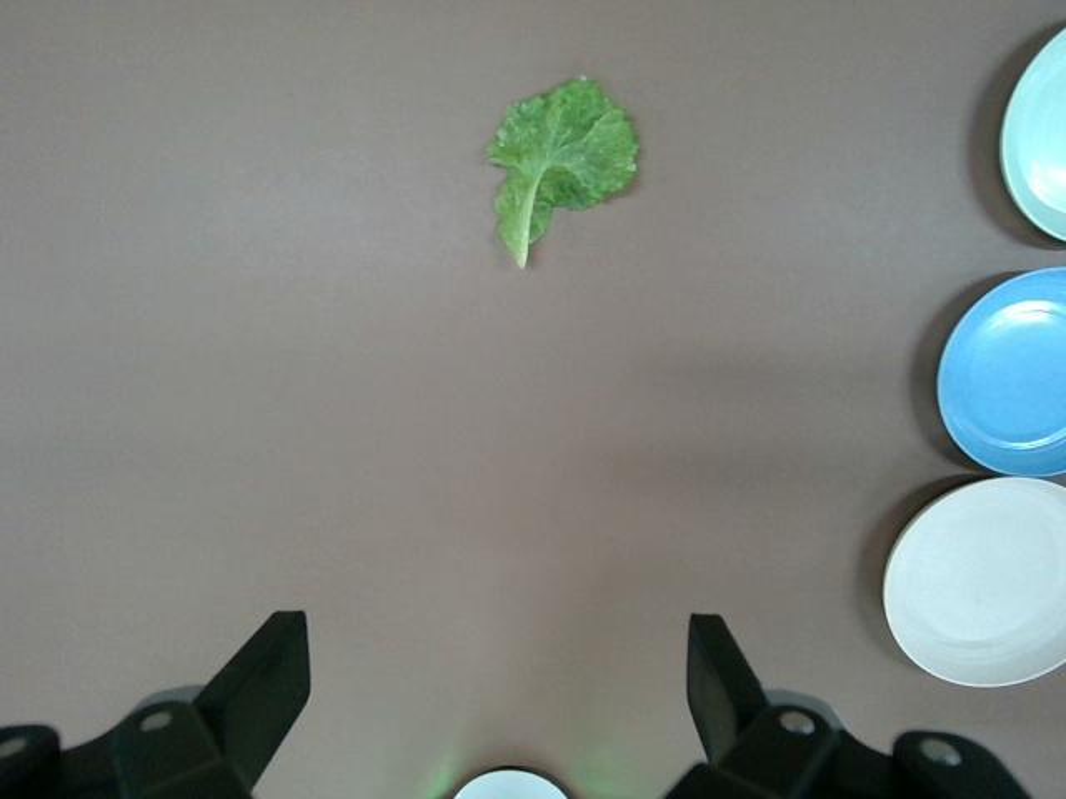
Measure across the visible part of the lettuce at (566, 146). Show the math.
True span ≈ 13.9 cm
Opposite edges: (495, 204), (617, 106)
Apparent span = √((617 - 495)² + (204 - 106)²) = 156 px
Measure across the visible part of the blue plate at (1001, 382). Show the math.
True span ≈ 18.0 cm
Opposite edges: (1001, 285), (1001, 473)
Apparent span = 473 - 285 = 188 px
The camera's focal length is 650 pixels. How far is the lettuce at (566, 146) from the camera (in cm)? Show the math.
Depth = focal length · true span / apparent span = 650 · 13.9 / 156 = 57.9 cm
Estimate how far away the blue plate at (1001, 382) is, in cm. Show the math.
Depth = focal length · true span / apparent span = 650 · 18.0 / 188 = 62.2 cm
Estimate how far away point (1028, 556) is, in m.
0.65
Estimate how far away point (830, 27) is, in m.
0.56
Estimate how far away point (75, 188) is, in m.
0.61
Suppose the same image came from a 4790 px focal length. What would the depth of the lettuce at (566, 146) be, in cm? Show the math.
Depth = focal length · true span / apparent span = 4790 · 13.9 / 156 = 426.8 cm
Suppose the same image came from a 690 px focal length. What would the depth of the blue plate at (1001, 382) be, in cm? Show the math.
Depth = focal length · true span / apparent span = 690 · 18.0 / 188 = 66.1 cm
